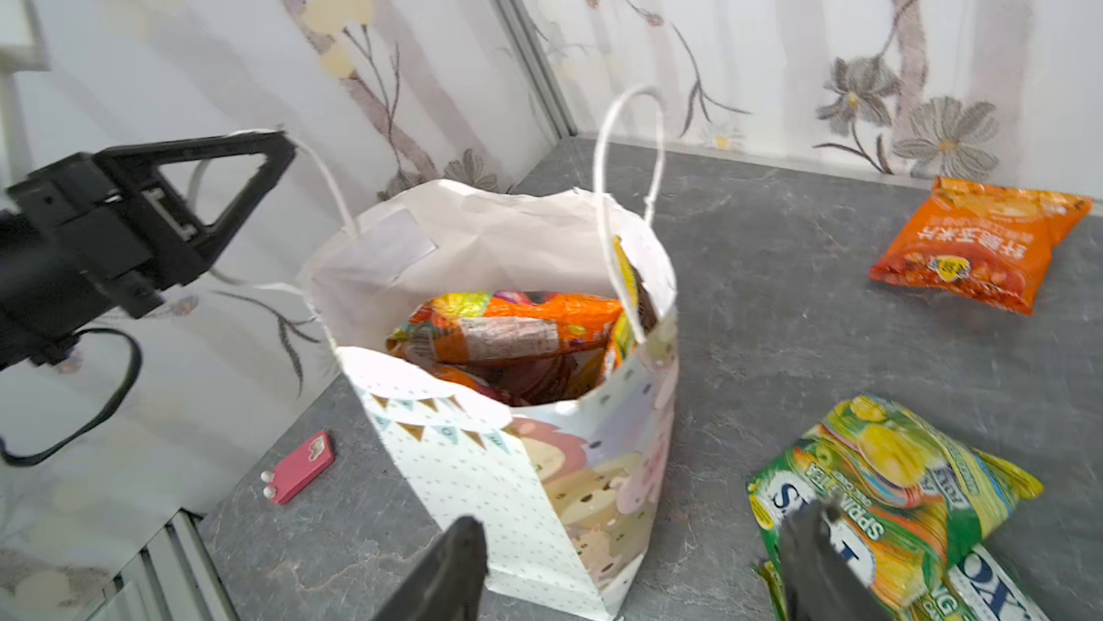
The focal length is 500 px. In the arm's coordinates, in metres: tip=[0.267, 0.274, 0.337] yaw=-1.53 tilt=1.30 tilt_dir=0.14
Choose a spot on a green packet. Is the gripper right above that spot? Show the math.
Green packet: at (922, 495)
Going straight down, the gripper lands: below the picture
Error right in the picture ≈ 0.104 m
Error up in the picture ≈ 0.103 m
Picture right, in the arm's axes = (cos(yaw), sin(yaw)) = (cos(-1.53), sin(-1.53)) = (0.041, -0.999)
Picture up, in the arm's axes = (-sin(yaw), cos(yaw)) = (0.999, 0.041)
Move = error right × picture right + error up × picture up = 0.104 × (0.041, -0.999) + 0.103 × (0.999, 0.041) = (0.107, -0.100) m
New position = tip + move = (0.267, 0.274) + (0.107, -0.100) = (0.374, 0.174) m
Length of the move = √(0.107² + (-0.100)²) = 0.146 m
Lined up (within 0.02 m)? 0.146 ≥ 0.02, so no
